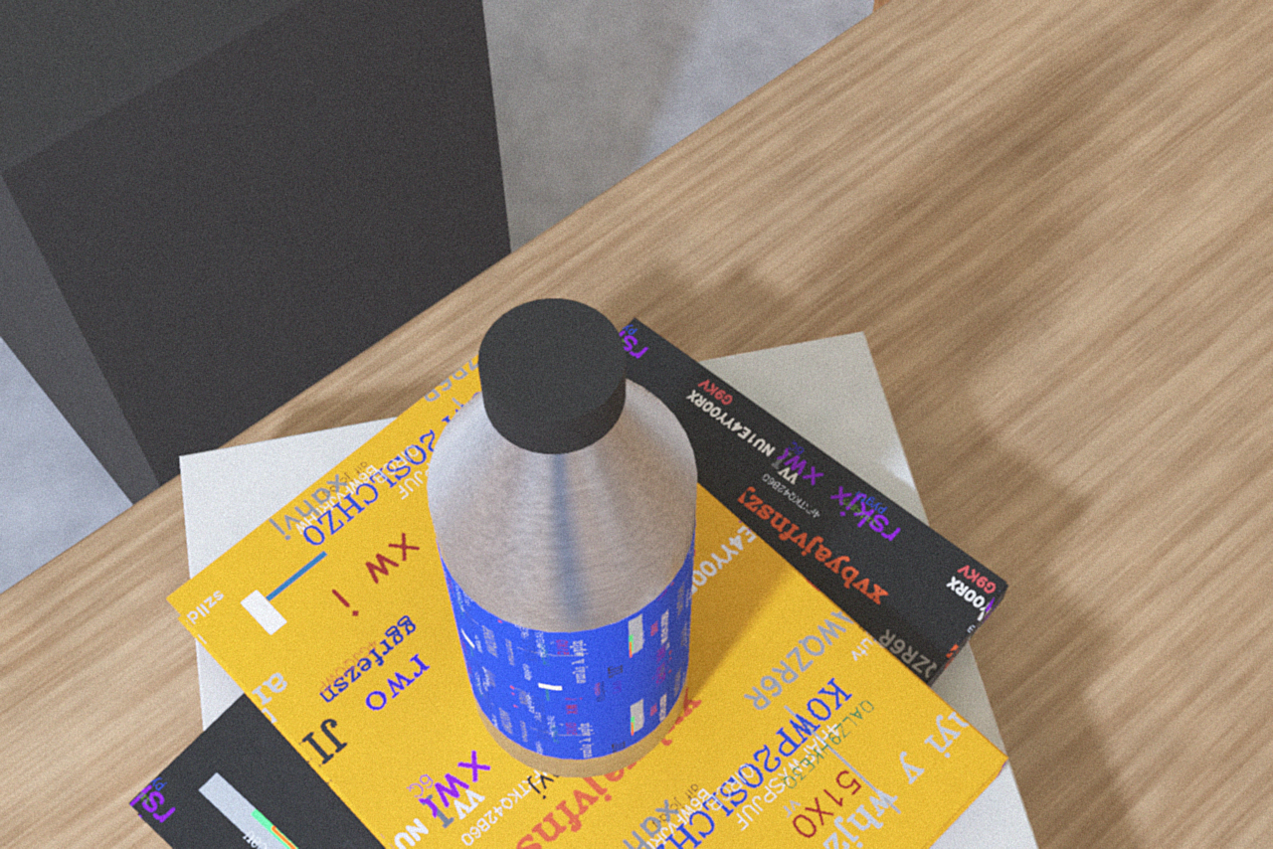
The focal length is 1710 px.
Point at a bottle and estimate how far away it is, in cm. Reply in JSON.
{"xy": [567, 543], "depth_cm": 36.5}
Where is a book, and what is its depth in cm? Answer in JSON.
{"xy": [424, 756], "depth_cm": 47.5}
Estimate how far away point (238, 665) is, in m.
0.49
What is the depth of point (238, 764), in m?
0.49
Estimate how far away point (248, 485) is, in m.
0.55
